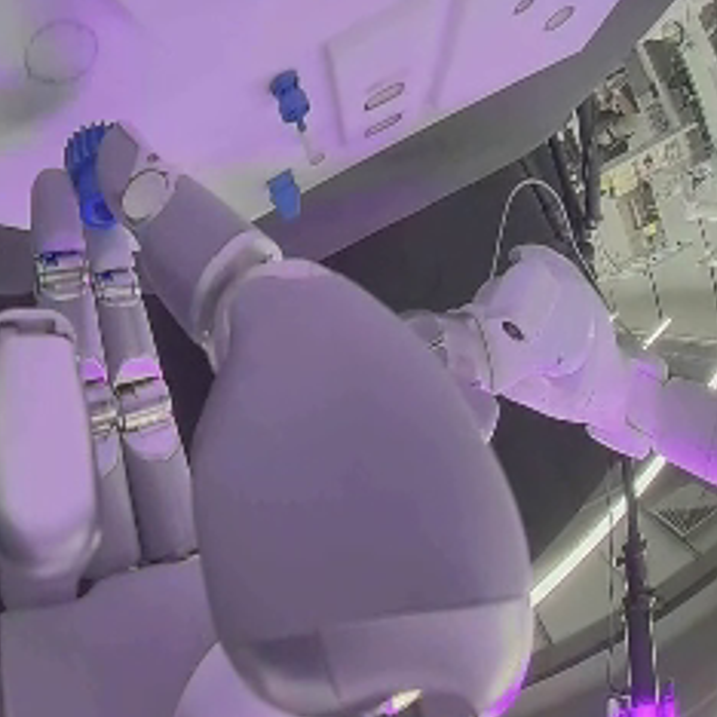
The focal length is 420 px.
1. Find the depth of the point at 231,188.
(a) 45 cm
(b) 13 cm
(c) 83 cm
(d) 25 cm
(d) 25 cm
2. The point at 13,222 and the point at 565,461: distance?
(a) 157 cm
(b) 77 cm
(a) 157 cm
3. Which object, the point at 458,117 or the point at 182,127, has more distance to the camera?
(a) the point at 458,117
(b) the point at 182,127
(a) the point at 458,117
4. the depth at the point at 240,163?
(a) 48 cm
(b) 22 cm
(b) 22 cm
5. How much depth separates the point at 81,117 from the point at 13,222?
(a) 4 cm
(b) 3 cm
(b) 3 cm
